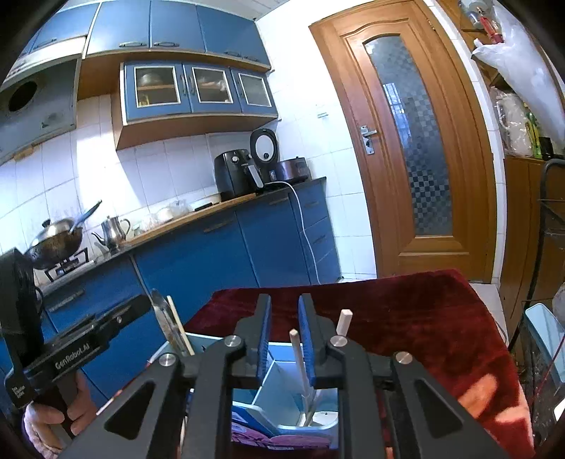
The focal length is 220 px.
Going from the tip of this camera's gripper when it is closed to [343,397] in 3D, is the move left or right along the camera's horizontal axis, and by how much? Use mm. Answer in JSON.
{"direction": "right", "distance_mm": 18}

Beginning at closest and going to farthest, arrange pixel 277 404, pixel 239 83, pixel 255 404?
pixel 255 404
pixel 277 404
pixel 239 83

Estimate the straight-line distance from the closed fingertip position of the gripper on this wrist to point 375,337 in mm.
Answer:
215

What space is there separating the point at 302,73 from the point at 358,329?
5.239ft

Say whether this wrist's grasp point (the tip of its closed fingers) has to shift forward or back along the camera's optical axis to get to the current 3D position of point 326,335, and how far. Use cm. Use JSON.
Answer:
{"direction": "back", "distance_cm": 4.4}

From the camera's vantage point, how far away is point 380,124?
40.73 inches

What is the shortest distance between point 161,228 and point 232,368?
2.346 ft

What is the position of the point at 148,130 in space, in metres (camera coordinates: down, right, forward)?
(-0.599, -0.701, 0.853)

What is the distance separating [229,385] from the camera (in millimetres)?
60

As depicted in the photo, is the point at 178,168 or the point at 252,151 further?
the point at 252,151

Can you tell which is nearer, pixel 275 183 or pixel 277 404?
pixel 277 404

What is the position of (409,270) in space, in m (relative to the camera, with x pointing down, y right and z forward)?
(0.169, 0.835, 1.259)

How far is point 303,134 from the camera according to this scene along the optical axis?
1.392 meters

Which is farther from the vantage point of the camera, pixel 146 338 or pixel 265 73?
pixel 265 73

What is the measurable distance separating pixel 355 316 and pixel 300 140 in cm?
139.8

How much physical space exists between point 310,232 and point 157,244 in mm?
919

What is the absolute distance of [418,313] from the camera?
0.277m

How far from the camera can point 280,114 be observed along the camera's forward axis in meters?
1.422

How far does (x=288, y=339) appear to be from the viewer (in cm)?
32.2

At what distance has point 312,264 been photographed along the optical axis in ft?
4.444

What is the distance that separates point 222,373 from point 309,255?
1285mm

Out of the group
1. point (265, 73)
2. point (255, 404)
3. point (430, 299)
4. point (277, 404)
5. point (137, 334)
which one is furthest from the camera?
point (265, 73)

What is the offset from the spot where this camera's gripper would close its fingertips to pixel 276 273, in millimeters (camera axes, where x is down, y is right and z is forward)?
(108, -36, 971)

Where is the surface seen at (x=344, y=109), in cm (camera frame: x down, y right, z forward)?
(-84.7, 38.5, 112.3)

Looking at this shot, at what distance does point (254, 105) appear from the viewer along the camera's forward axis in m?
1.241

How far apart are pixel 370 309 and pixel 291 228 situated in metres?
0.887

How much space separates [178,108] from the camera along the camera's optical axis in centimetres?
84.6
